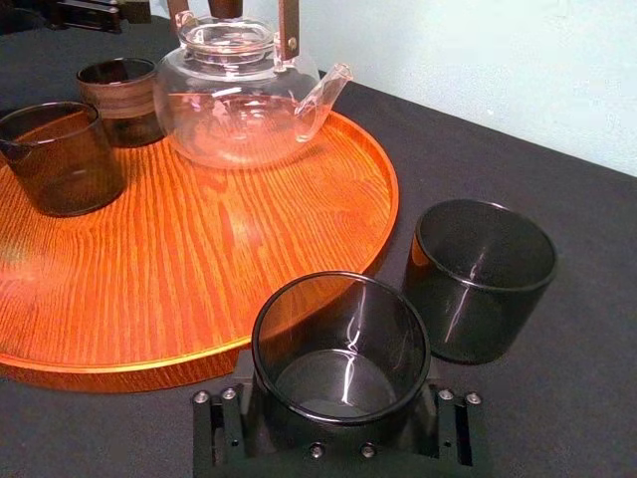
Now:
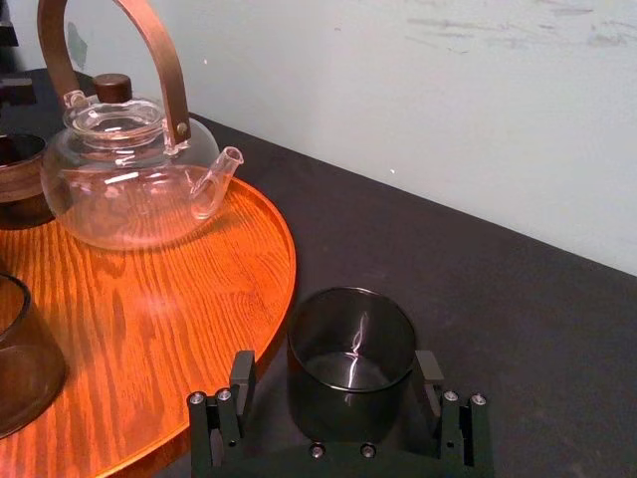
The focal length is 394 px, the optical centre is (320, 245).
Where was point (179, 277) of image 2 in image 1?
[279, 195]
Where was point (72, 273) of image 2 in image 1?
[179, 186]
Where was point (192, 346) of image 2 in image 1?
[298, 254]
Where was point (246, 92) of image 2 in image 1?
[336, 29]
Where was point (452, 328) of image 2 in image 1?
[563, 259]
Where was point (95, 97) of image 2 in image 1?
[205, 14]
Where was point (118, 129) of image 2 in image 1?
[228, 44]
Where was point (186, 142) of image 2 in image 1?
[293, 61]
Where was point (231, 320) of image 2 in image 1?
[333, 235]
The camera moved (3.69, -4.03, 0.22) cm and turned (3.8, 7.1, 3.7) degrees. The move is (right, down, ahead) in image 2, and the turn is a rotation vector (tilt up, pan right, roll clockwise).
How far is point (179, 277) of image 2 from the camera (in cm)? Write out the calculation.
Match in image 1: (279, 195)
Lens distortion: small
Without the rotation = (279, 195) rotated by (-3.8, -7.1, -3.7) degrees = (227, 225)
Parallax in y = 225 − 277 = -52 px
Pixels from centre = 225 − 245 = -20 px
Depth = (focal length × move down − pixels from centre × move ahead) / parallax = (394 × (-4.03) − (-20) × 0.22) / (-52) = (-1587.82 − (-4.4)) / (-52) = -1583.42 / (-52) = 30.5 cm
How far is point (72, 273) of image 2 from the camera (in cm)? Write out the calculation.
Match in image 1: (179, 186)
Lens distortion: small
Without the rotation = (179, 186) rotated by (-3.8, -7.1, -3.7) degrees = (119, 221)
Parallax in y = 221 − 273 = -52 px
Pixels from centre = 221 − 245 = -24 px
Depth = (focal length × move down − pixels from centre × move ahead) / parallax = (394 × (-4.03) − (-24) × 0.22) / (-52) = (-1587.82 − (-5.28)) / (-52) = -1582.54 / (-52) = 30.4 cm
